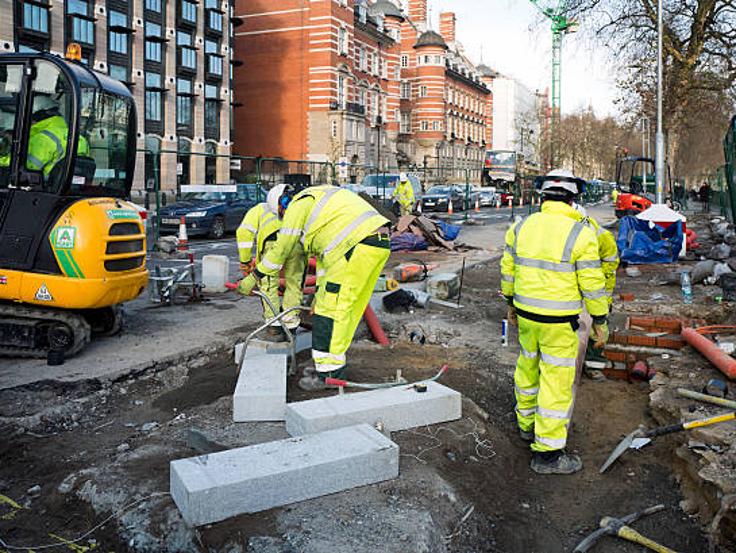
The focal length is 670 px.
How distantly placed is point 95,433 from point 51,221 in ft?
7.81

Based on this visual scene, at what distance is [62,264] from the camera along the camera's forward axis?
6317 mm

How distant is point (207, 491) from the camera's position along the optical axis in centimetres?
326

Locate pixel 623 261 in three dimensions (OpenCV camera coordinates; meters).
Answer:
(5.09, -0.30, 13.55)

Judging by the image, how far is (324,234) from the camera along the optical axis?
18.4 ft

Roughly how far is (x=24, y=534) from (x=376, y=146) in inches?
2359

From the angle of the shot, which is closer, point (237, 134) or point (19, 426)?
point (19, 426)

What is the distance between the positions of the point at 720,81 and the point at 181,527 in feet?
82.7

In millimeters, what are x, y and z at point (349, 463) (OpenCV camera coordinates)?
(-103, 1014, 3671)

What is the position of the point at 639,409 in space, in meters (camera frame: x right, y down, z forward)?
(2.39, 1.17, 5.99)

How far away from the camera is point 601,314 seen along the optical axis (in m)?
4.56

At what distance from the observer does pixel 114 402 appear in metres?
5.69

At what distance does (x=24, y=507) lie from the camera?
3.86m

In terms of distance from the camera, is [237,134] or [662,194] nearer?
[662,194]

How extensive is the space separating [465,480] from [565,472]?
33.4 inches

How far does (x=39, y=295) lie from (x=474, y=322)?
198 inches

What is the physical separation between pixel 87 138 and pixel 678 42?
75.3 feet

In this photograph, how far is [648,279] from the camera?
1224 centimetres

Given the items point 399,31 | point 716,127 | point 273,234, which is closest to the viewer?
point 273,234

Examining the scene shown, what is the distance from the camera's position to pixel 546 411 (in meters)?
4.48

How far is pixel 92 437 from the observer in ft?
16.1

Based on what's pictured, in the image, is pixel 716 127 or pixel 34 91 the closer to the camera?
pixel 34 91

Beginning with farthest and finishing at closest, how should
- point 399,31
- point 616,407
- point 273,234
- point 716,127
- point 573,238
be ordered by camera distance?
point 399,31 > point 716,127 > point 273,234 > point 616,407 > point 573,238
